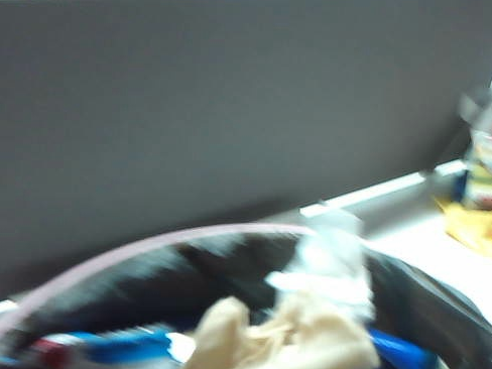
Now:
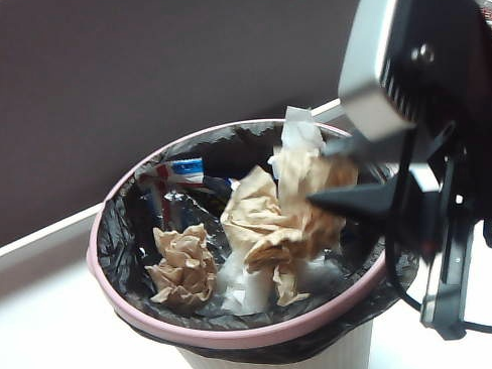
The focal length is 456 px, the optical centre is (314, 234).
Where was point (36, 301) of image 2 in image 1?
out of view
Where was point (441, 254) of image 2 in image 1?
moved
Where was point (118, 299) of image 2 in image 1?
out of view
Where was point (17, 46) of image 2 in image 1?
out of view
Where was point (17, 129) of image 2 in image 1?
out of view
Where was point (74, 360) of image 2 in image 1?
out of view
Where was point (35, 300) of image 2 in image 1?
out of view
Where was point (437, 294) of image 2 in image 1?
moved
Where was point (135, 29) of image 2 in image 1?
[81, 75]
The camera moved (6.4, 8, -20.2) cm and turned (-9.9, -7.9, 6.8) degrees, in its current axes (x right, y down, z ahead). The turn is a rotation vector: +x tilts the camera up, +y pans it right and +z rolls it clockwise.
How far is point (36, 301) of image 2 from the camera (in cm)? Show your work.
Same point in image 1: out of view, so can't triangulate
Estimated depth: about 67.7 cm
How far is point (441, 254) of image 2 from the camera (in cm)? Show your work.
Same point in image 1: it moved, so can't triangulate
Estimated depth: about 20.8 cm
